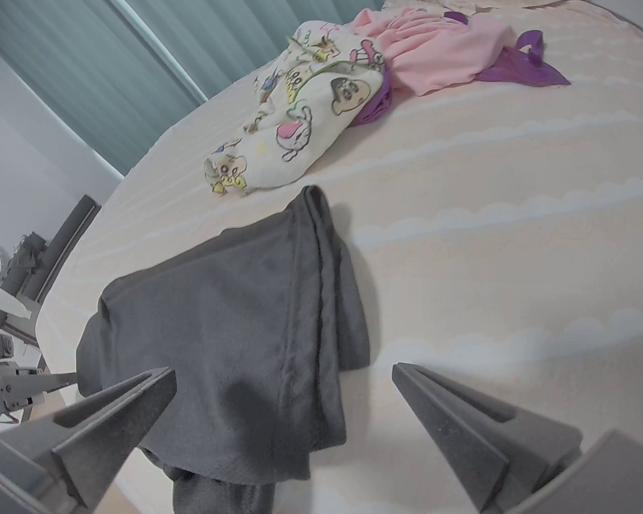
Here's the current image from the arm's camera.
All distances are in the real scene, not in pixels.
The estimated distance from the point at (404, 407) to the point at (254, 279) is 10.2 cm.
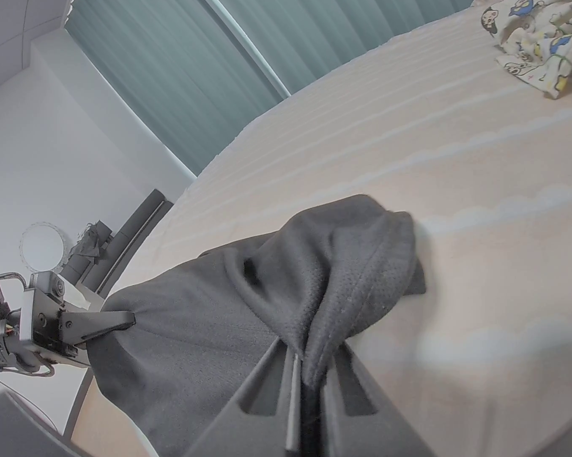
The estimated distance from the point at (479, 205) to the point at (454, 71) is 28.7 cm.
